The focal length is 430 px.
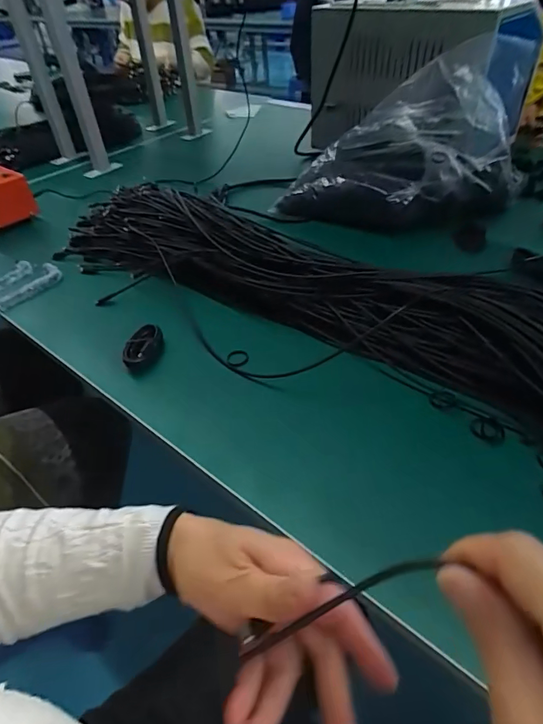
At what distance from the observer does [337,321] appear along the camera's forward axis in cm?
52.5

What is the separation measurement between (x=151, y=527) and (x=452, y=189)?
2.313ft

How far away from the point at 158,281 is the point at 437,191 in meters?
0.48

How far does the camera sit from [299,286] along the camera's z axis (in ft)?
1.79

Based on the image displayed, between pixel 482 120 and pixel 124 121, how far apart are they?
100.6cm

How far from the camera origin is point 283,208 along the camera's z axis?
2.662 ft

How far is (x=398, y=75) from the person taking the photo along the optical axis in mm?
859

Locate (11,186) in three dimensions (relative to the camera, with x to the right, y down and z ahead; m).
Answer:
(-0.489, -0.330, 0.800)

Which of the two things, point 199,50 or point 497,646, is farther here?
point 199,50

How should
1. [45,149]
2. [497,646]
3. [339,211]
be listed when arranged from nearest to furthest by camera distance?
[497,646]
[339,211]
[45,149]

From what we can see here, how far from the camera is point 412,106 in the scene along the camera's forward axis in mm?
769

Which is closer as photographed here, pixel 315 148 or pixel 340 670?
pixel 340 670

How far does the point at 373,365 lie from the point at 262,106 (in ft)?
3.80

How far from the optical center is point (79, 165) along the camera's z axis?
1056mm

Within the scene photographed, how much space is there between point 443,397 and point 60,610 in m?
0.40

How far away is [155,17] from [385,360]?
1.87m

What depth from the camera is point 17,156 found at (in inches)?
42.75

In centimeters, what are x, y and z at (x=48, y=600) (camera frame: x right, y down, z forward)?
(-14.3, 15.3, 27.2)

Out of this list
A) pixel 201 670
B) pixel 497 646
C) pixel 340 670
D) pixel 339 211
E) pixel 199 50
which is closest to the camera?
pixel 497 646

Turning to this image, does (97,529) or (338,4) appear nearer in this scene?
(97,529)

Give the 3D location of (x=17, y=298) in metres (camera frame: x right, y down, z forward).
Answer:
(-0.389, -0.097, 0.653)

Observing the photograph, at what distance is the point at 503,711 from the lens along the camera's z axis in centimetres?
13.6

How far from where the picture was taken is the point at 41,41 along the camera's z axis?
996 mm
